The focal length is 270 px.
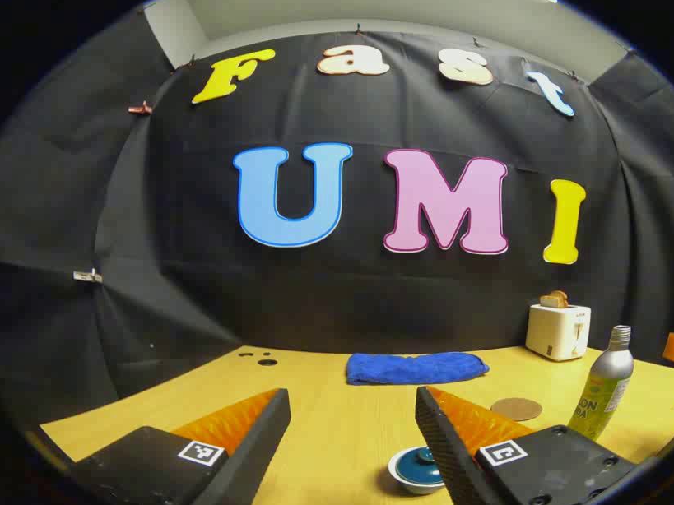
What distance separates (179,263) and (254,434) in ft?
2.547

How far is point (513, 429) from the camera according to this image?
0.066m

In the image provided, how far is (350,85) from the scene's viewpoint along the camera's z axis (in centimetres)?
71.4

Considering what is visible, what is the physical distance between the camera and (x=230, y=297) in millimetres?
718

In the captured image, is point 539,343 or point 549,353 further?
point 539,343

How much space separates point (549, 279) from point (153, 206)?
1.339 meters

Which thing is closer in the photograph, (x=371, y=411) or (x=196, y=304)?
(x=371, y=411)

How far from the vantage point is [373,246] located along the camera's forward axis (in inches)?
27.24

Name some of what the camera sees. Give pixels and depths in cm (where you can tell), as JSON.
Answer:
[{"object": "white toaster", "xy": [558, 330], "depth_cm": 48.4}, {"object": "pale wooden counter", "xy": [337, 431], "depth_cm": 31.3}, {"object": "round brown coaster", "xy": [517, 409], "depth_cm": 30.0}, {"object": "teacup", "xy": [418, 470]}, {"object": "folded blue towel", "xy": [416, 368], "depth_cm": 55.5}]

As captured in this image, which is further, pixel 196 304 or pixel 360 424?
pixel 196 304

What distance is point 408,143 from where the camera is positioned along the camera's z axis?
682 mm

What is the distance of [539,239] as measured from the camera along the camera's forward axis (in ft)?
2.101

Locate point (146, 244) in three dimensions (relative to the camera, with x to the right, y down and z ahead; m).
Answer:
(-0.640, -0.043, 0.708)

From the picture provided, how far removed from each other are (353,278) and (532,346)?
2.091 ft

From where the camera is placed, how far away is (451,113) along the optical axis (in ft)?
2.227

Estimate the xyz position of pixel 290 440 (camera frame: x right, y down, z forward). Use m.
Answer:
(-0.074, 0.304, 0.279)

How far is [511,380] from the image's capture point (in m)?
0.434

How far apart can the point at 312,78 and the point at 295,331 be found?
3.161 feet
